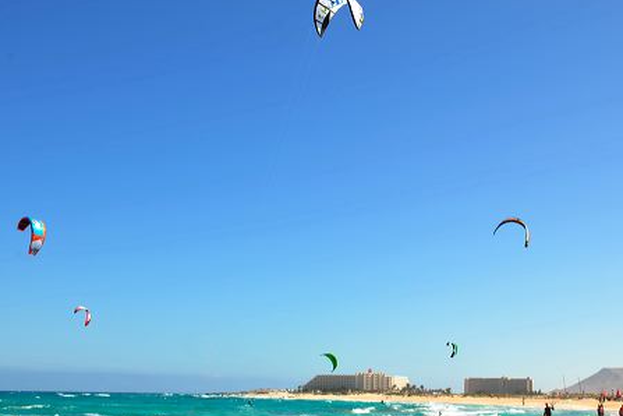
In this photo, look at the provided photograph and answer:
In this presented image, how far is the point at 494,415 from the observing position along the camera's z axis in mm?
61686

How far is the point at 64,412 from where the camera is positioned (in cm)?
6221

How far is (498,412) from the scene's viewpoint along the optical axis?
228 ft

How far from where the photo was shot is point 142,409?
74.2 metres

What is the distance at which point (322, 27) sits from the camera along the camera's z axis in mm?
14308

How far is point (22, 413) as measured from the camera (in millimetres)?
57338

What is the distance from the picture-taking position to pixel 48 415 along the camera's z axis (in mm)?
55623
